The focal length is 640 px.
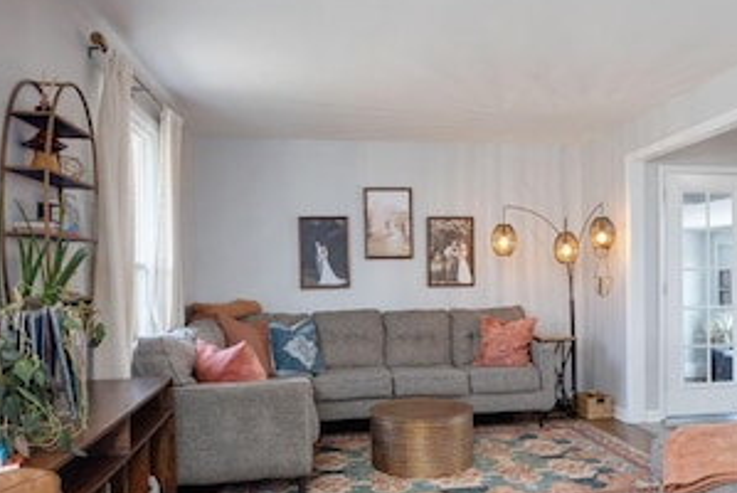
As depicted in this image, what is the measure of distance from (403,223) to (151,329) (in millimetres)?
2420

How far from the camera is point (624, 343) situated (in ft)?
16.1

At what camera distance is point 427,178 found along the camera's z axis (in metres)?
5.85

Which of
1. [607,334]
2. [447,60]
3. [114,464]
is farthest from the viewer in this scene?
[607,334]

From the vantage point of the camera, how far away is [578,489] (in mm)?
3338

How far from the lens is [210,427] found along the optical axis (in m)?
3.28

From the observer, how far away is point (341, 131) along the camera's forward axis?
548 cm

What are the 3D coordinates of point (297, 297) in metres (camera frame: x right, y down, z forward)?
(-0.59, 0.46, 5.74)

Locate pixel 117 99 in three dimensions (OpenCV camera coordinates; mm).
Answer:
(-1179, -686, 3299)

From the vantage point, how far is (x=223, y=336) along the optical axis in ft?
16.1

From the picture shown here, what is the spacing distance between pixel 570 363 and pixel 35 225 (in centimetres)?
450

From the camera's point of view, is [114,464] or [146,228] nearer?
[114,464]

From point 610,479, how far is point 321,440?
2.15m

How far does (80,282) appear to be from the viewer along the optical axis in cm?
317

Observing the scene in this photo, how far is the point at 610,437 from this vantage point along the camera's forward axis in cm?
437

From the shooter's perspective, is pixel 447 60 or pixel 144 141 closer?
pixel 447 60

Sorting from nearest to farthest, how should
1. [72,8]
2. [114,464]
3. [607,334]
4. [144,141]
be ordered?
[114,464]
[72,8]
[144,141]
[607,334]

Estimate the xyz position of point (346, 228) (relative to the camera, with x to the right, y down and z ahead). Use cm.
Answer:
(-16, -14, 578)

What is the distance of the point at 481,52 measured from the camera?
353 cm

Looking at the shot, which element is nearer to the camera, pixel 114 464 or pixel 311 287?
pixel 114 464

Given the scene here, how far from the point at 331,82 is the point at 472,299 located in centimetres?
255

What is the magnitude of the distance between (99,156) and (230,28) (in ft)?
2.86

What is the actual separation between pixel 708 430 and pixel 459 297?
3.37 m
